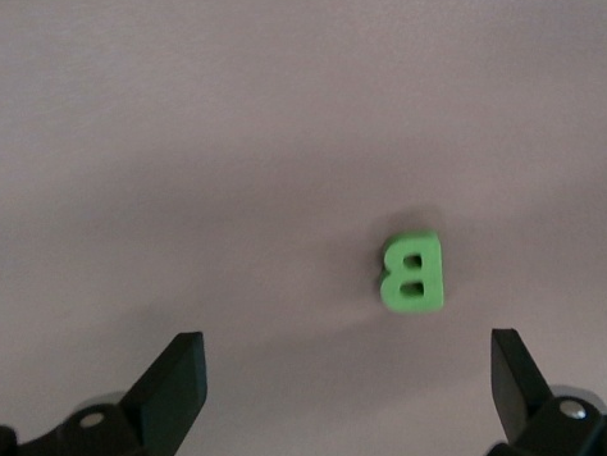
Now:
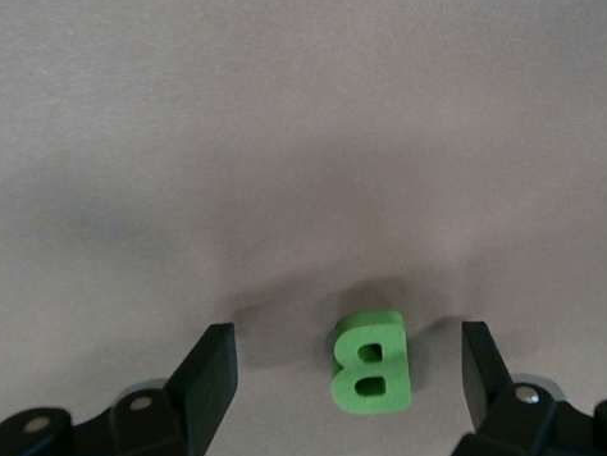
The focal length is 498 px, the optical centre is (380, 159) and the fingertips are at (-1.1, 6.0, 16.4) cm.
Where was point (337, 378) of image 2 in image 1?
[385, 281]
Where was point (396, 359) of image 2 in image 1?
[433, 267]
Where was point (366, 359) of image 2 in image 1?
[409, 266]
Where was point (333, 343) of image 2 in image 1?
[384, 252]
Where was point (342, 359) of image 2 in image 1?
[390, 266]
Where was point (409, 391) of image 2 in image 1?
[442, 295]
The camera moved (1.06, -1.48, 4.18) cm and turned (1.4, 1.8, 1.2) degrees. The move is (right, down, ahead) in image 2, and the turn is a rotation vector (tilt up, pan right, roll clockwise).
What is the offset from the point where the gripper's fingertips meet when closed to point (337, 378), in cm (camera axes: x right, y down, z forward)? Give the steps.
Same point in image 1: (385, 281)
Lens distortion: small
With the camera's turn undone = (385, 281) rotated by (-1.4, -1.8, -1.2) degrees = (372, 294)
Parallax in y = 294 - 378 = -84 px
Pixels from centre = 294 - 159 = 135 px
Depth = (focal length * move down - pixels from centre * move ahead) / parallax = (498 * (-1.48) - 135 * 4.18) / (-84) = (-737.04 - 564.3) / (-84) = -1301.34 / (-84) = 15.5 cm
Right of the camera = (x - centre x) * depth / focal length = (337 - 380) * 15.5 / 498 = -1.3 cm
Down from the camera = (y - centre y) * depth / focal length = (378 - 159) * 15.5 / 498 = 6.8 cm
From the fingertips = (right, down, depth) - fingertips = (-1.3, 6.8, 15.5) - (-1.1, 6.0, 16.4) = (-0.2, 0.8, -0.9) cm
Is that point where the fingertips would close? yes
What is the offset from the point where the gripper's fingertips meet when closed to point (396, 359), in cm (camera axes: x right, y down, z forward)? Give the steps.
Same point in image 1: (433, 267)
Lens distortion: small
With the camera's turn undone = (433, 267) rotated by (-1.4, -1.8, -1.2) degrees = (420, 278)
Parallax in y = 278 - 359 = -81 px
Pixels from centre = 278 - 159 = 119 px
Depth = (focal length * move down - pixels from centre * move ahead) / parallax = (498 * (-1.48) - 119 * 4.18) / (-81) = (-737.04 - 497.42) / (-81) = -1234.46 / (-81) = 15.2 cm
Right of the camera = (x - centre x) * depth / focal length = (396 - 380) * 15.2 / 498 = 0.5 cm
Down from the camera = (y - centre y) * depth / focal length = (359 - 159) * 15.2 / 498 = 6.1 cm
From the fingertips = (right, down, depth) - fingertips = (0.5, 6.1, 15.2) - (-1.1, 6.0, 16.4) = (1.6, 0.1, -1.2) cm
Is that point where the fingertips would close? yes
